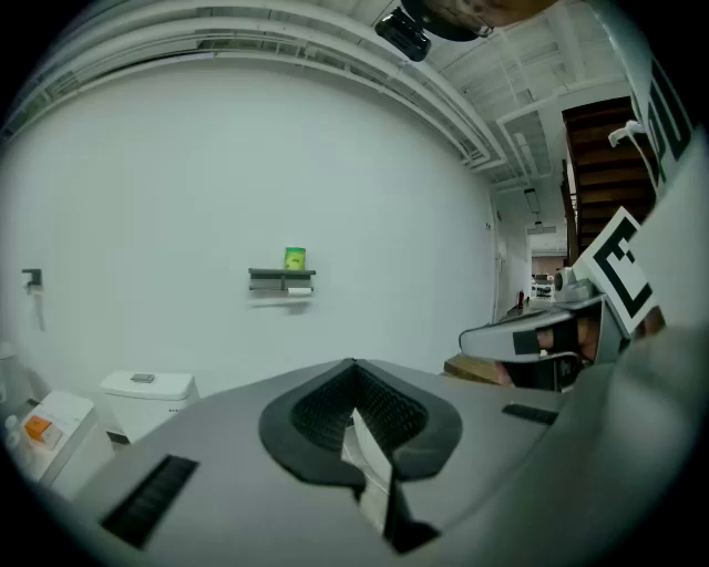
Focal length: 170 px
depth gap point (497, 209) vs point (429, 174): 83 cm
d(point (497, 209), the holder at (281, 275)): 323 cm
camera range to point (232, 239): 65 cm
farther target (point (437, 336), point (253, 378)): point (437, 336)
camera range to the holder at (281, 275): 69 cm
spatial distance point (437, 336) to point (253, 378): 142 cm
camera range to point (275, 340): 76 cm
